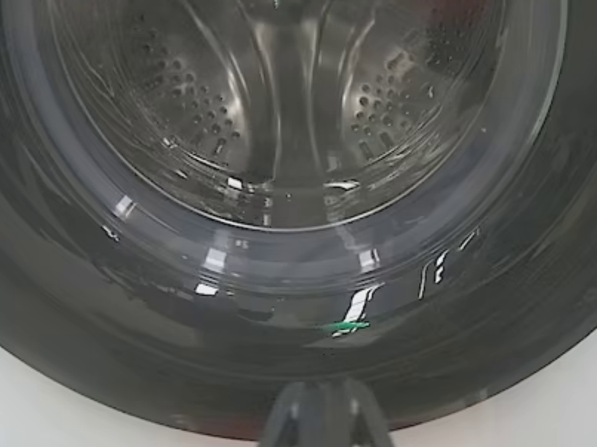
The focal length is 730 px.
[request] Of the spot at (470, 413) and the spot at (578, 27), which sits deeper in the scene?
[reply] spot at (470, 413)
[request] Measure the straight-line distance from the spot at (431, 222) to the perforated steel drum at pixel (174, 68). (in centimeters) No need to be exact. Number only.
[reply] 19
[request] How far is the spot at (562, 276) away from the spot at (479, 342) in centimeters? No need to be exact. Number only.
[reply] 6
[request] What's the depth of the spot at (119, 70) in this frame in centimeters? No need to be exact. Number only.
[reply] 44
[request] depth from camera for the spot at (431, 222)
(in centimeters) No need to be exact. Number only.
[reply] 47
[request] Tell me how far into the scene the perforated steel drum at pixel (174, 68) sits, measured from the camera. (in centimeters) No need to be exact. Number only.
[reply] 45
